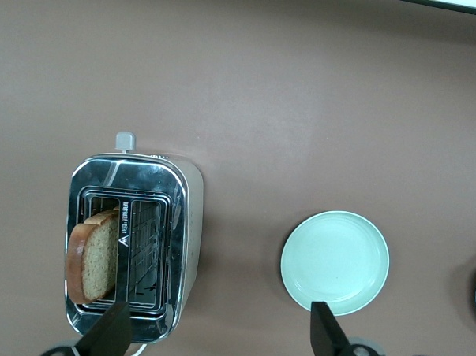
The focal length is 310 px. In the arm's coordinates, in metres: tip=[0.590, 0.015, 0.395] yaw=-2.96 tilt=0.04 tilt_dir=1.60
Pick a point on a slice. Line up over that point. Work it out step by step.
Slice: at (91, 252)
Going straight down, the gripper lands at: (236, 198)
Gap right in the picture: about -0.166 m
Gap up in the picture: about -0.028 m
Picture right, in the arm's axes = (cos(yaw), sin(yaw)) = (cos(-2.96), sin(-2.96)) = (-0.984, -0.181)
Picture up, in the arm's axes = (-sin(yaw), cos(yaw)) = (0.181, -0.984)
Move = gap right * picture right + gap up * picture up = -0.166 * (-0.984, -0.181) + (-0.028) * (0.181, -0.984) = (0.158, 0.058) m
Target = tip + move = (0.590, 0.015) + (0.158, 0.058) = (0.748, 0.073) m
Length of the move = sqrt(0.158^2 + 0.058^2) = 0.168 m
Lined up before moving (within 0.02 m)? 0.168 >= 0.02, so no
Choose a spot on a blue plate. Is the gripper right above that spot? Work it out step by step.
Blue plate: at (335, 254)
Going straight down, the gripper lands at: (236, 198)
Gap right in the picture: about 0.183 m
Gap up in the picture: about -0.107 m
Picture right, in the arm's axes = (cos(yaw), sin(yaw)) = (cos(-2.96), sin(-2.96)) = (-0.984, -0.181)
Picture up, in the arm's axes = (-sin(yaw), cos(yaw)) = (0.181, -0.984)
Move = gap right * picture right + gap up * picture up = 0.183 * (-0.984, -0.181) + (-0.107) * (0.181, -0.984) = (-0.199, 0.072) m
Target = tip + move = (0.590, 0.015) + (-0.199, 0.072) = (0.391, 0.087) m
Length of the move = sqrt((-0.199)^2 + 0.072^2) = 0.212 m
Lined up (within 0.02 m)? 0.212 >= 0.02, so no
